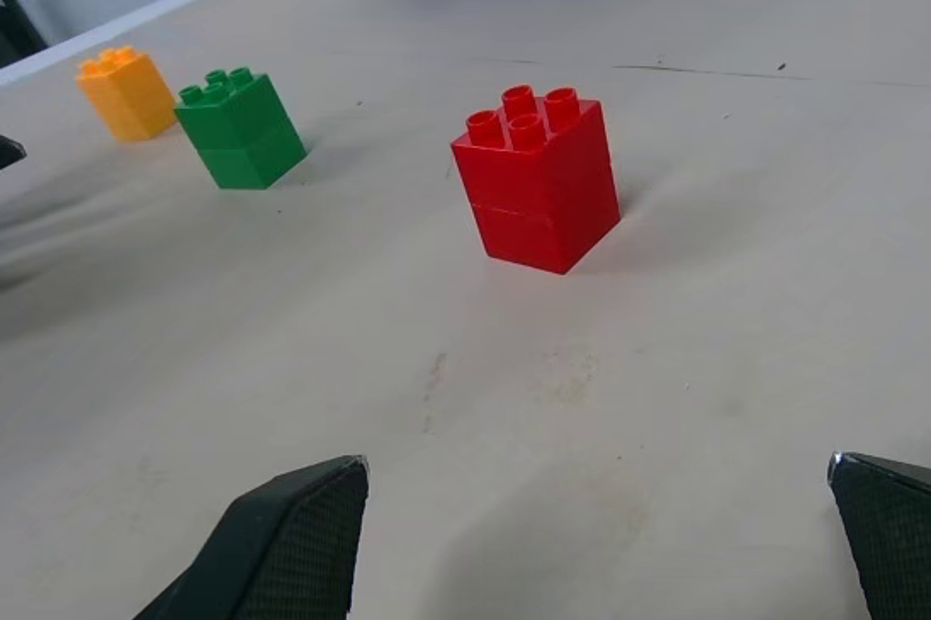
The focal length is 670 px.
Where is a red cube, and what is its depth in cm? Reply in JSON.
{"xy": [534, 179], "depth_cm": 17.2}
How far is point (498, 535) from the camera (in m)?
0.129
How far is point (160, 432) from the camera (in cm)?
18.1
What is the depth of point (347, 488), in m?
0.091
